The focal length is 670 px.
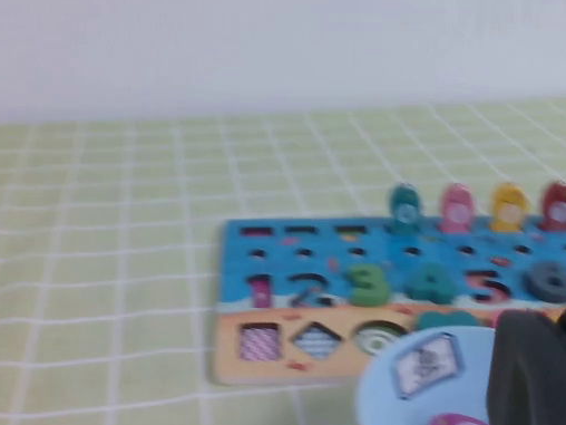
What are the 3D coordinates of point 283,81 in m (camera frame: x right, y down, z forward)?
(0.001, -0.133, 0.689)

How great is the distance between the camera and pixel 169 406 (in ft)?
1.11

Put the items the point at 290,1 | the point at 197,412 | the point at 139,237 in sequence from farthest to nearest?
1. the point at 290,1
2. the point at 139,237
3. the point at 197,412

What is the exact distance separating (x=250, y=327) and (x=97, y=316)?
94mm

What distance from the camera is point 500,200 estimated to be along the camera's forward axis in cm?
46.3

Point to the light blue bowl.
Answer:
(382, 412)

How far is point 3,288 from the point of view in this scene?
41.9cm

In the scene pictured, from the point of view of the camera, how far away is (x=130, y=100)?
0.67 metres

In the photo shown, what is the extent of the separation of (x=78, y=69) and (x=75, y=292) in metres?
0.30

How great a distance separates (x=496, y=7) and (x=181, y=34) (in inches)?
12.67

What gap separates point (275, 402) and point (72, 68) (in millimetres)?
426

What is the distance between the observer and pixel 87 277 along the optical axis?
1.423 ft

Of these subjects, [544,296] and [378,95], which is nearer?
[544,296]

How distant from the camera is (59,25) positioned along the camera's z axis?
2.033 ft

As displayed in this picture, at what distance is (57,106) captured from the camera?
65.6 cm

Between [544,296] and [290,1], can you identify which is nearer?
[544,296]

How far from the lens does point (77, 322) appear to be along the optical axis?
0.39 m

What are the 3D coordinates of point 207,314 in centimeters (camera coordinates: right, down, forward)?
(-4.5, 6.1, 40.2)
